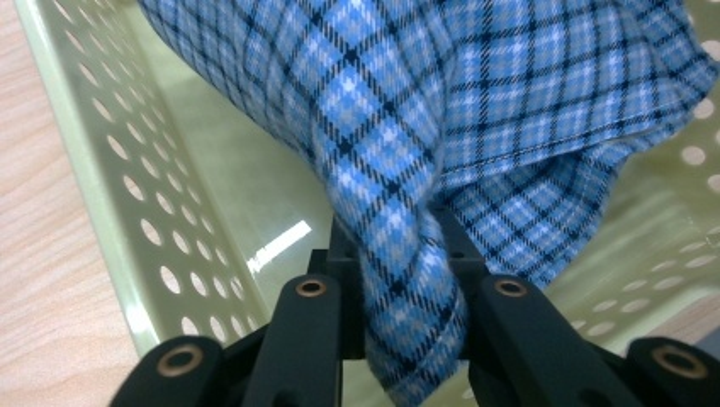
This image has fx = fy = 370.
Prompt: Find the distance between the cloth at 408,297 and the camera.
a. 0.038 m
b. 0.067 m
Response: b

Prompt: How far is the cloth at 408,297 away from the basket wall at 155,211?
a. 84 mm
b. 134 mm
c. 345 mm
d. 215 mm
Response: a

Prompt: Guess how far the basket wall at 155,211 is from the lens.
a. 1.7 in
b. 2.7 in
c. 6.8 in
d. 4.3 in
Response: d

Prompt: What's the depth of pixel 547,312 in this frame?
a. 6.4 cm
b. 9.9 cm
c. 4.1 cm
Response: a

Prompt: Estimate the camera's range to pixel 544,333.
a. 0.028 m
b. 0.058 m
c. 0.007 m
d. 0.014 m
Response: b

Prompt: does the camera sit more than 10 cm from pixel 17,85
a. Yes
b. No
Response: a

